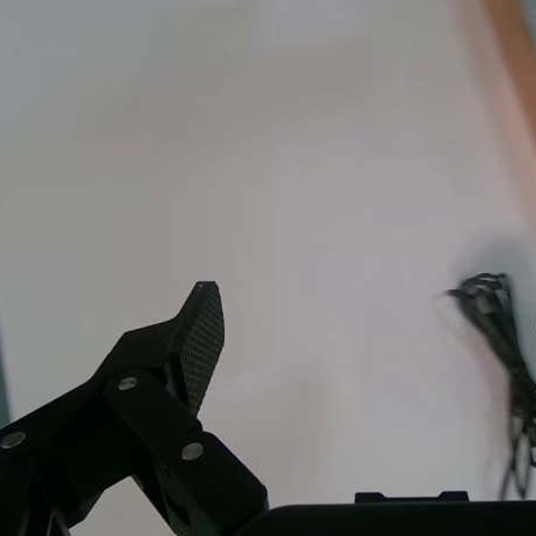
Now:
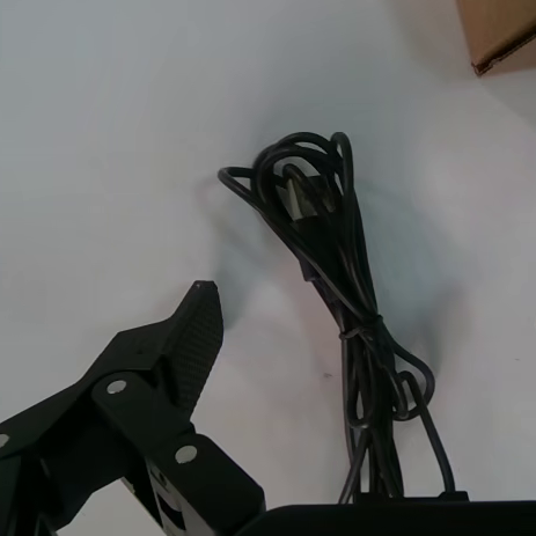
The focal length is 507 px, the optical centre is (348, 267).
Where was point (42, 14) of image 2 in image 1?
[412, 226]
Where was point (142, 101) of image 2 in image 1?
[456, 262]
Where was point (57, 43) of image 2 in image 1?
[419, 238]
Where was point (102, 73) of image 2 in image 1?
[438, 250]
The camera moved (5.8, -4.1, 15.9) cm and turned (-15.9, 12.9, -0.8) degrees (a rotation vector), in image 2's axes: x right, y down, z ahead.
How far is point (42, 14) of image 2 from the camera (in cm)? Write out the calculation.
In image 1: (412, 226)
Lens distortion: small
With the camera's turn undone = (412, 226) rotated by (15.9, -12.9, 0.8) degrees = (299, 77)
Shift in x = 299 - 42 = 257 px
Pixels from centre = 299 - 348 = -49 px
Depth = (focal length · move right - pixels from centre · move ahead) / shift = (507 · 5.8 - (-49) · 15.9) / 257 = (2940.6 - (-779.1)) / 257 = 3719.7 / 257 = 14.5 cm
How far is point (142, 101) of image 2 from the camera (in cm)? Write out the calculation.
In image 1: (456, 262)
Lens distortion: small
With the camera's turn undone = (456, 262) rotated by (15.9, -12.9, 0.8) degrees = (343, 119)
Shift in x = 343 - 142 = 201 px
Pixels from centre = 343 - 348 = -5 px
Depth = (focal length · move right - pixels from centre · move ahead) / shift = (507 · 5.8 - (-5) · 15.9) / 201 = (2940.6 - (-79.5)) / 201 = 3020.1 / 201 = 15.0 cm
